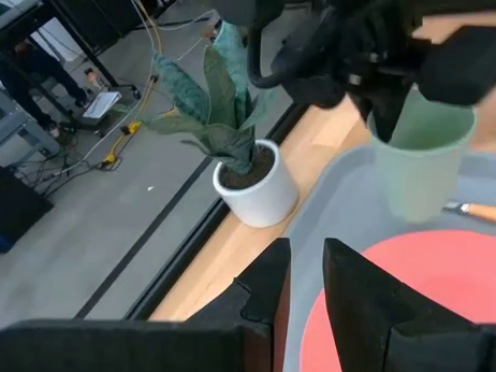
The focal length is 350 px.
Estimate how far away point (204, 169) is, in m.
2.09
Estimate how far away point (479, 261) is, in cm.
32.5
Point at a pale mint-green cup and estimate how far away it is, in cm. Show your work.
Location: (422, 154)
Endpoints: (374, 143), (457, 171)
Size in pixels = √((457 − 374)² + (171 − 143)²) = 88 px
True size ≈ 6.9 cm
Distance = focal length × true size / size in pixels = 350 × 6.9 / 88 = 27.4 cm
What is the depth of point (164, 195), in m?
2.07
